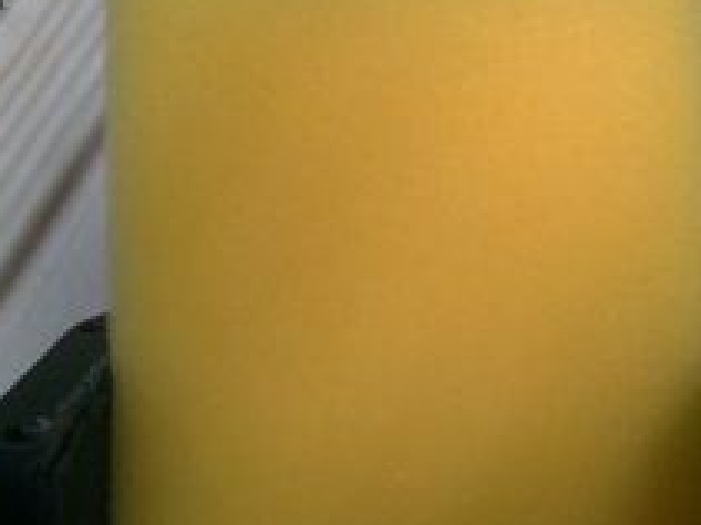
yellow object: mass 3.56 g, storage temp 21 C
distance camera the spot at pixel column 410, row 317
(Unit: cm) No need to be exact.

Depth: 7 centimeters.

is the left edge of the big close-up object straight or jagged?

Its left edge is straight and runs nearly vertically.

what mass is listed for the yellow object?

3.56 g

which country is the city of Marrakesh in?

Morocco

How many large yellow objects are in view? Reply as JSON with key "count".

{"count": 1}

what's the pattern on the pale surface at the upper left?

It has diagonal stripes or ridges running across it.

